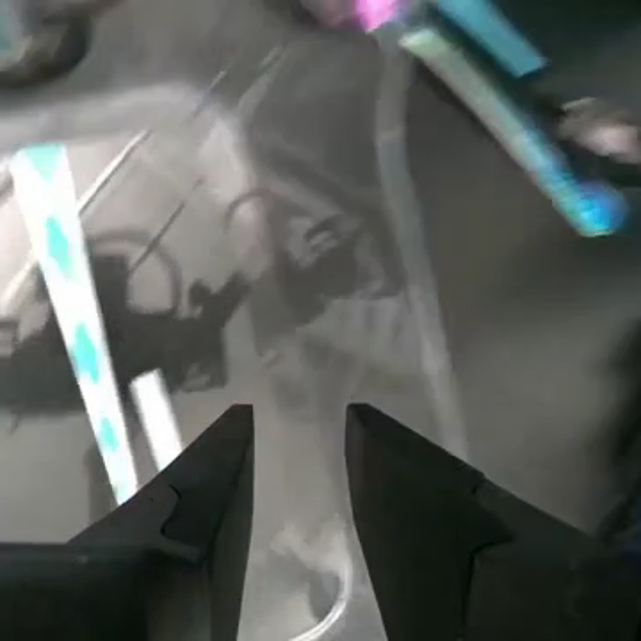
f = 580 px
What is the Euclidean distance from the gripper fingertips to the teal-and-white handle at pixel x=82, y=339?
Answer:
About 118 mm.
